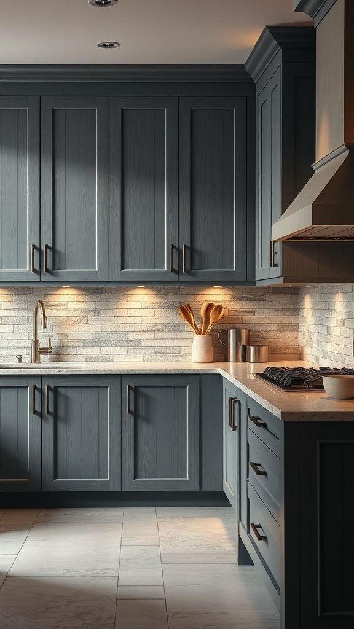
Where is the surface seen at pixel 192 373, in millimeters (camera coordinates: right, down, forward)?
(95, 354, 4301)

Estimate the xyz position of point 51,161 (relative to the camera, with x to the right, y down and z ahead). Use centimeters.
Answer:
(-77, -94, 441)

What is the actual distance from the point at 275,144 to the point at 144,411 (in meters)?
1.74

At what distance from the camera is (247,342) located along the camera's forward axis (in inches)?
184

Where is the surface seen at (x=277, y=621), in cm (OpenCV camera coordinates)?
(40, 121, 280)

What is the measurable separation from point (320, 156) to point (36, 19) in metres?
1.61

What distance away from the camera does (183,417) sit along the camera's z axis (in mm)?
4332

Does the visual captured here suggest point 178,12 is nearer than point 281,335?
Yes

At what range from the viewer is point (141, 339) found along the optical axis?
4.80 meters

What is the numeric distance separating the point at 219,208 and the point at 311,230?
4.86 feet

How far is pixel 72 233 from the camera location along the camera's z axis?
4438mm

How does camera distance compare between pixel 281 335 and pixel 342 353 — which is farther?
pixel 281 335

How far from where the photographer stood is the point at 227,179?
4434 mm

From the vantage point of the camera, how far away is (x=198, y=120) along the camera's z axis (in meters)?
4.43

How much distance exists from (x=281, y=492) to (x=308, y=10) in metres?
2.11

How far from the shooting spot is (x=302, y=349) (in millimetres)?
4777

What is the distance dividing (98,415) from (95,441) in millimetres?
157

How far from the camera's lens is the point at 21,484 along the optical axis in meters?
4.29

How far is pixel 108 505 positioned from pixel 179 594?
1421 mm

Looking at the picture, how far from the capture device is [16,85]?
4406mm
